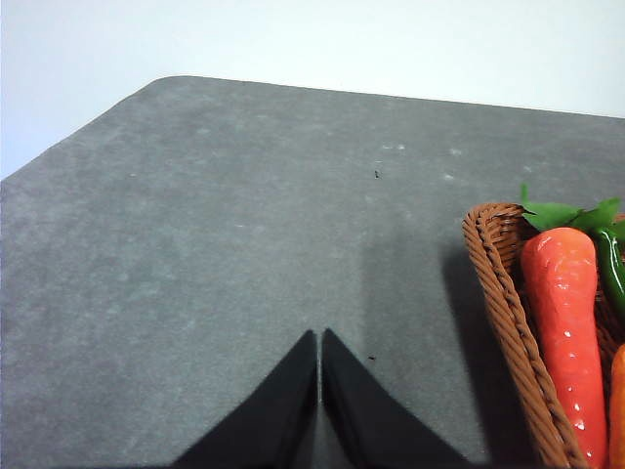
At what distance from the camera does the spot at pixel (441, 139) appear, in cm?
58.4 cm
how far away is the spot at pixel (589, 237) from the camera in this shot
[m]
0.290 m
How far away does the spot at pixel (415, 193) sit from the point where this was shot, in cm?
45.4 cm
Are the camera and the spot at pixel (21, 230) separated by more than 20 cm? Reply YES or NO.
YES
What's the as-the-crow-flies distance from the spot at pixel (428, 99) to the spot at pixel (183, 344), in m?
0.586 m
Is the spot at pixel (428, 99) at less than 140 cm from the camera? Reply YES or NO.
YES
